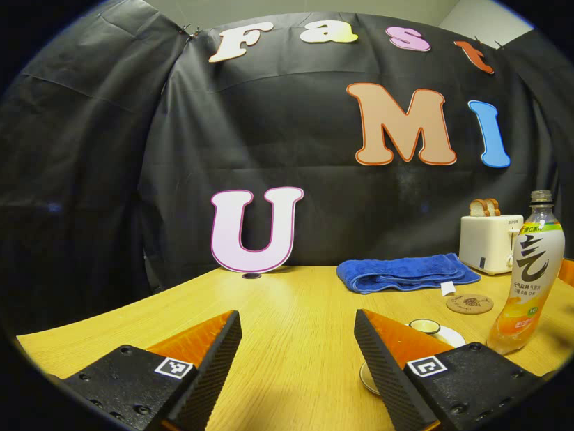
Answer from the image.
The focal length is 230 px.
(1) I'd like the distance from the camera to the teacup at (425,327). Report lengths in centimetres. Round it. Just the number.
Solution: 16
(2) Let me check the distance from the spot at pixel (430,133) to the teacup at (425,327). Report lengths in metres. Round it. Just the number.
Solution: 0.73
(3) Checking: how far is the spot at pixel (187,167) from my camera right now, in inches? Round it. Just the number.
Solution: 30
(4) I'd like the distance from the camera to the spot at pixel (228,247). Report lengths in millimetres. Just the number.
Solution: 702
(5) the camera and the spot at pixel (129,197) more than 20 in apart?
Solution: yep
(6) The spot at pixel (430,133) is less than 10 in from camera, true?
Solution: nope
